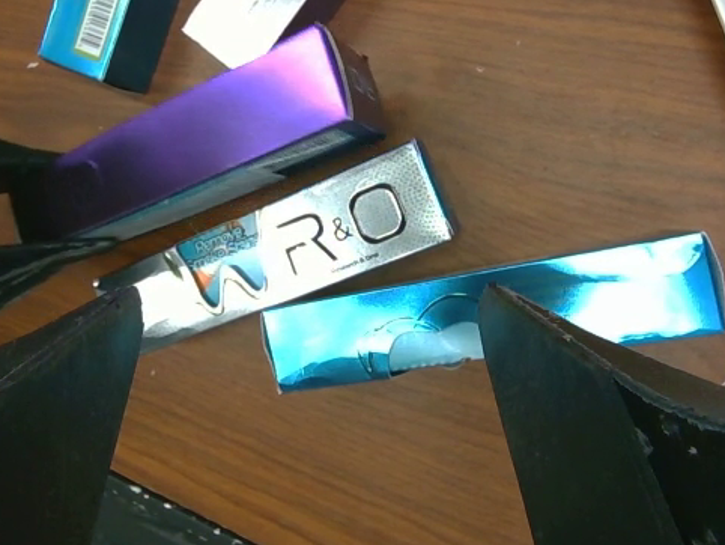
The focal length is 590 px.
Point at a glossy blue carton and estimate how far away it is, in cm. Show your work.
Pixel: (644, 291)
Opposite edges: (266, 348), (722, 280)
Apparent size = sqrt((722 - 266)^2 + (348 - 280)^2) = 461 px
Actual size ≈ 18.7 cm
Depth = focal length * actual size / apparent size = 590 * 18.7 / 461 = 23.9 cm
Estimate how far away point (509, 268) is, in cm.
24.3
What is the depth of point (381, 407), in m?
0.310
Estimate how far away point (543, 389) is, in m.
0.107
